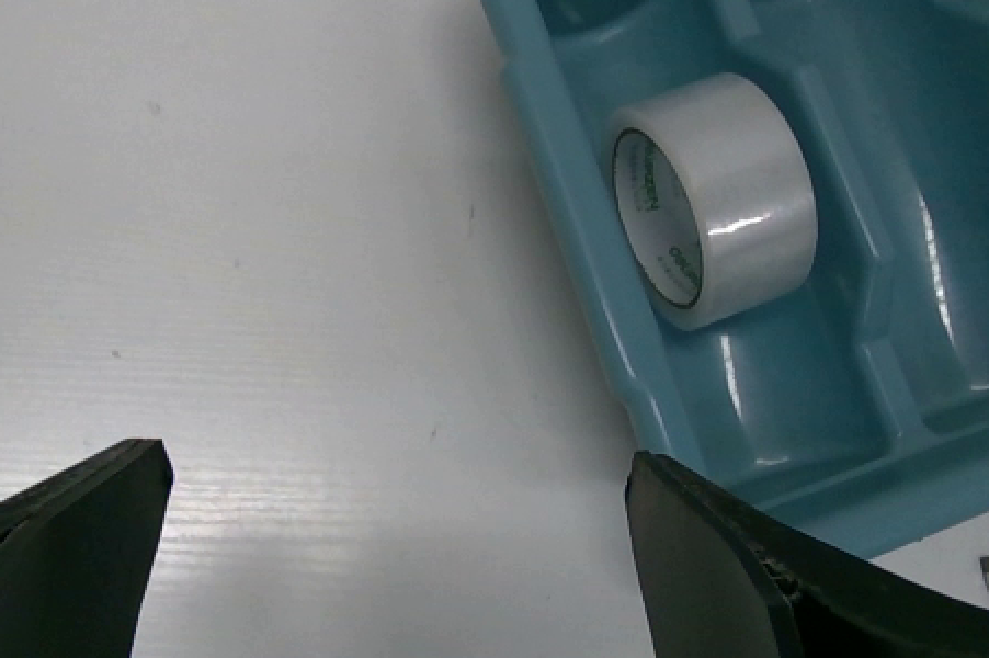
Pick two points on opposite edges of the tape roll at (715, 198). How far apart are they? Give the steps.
Actual size ≈ 9.3 cm
Opposite edges: (674, 91), (756, 306)
Size in the image = √((756 - 674)² + (306 - 91)²) = 230 px
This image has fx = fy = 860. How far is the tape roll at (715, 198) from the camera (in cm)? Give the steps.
Depth = focal length · actual size / size in the image = 860 · 9.3 / 230 = 34.8 cm
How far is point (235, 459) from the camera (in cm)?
36.3
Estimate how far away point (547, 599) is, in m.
0.38
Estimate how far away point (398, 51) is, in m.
0.42
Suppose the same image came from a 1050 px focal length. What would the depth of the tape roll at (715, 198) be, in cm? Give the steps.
Depth = focal length · actual size / size in the image = 1050 · 9.3 / 230 = 42.5 cm
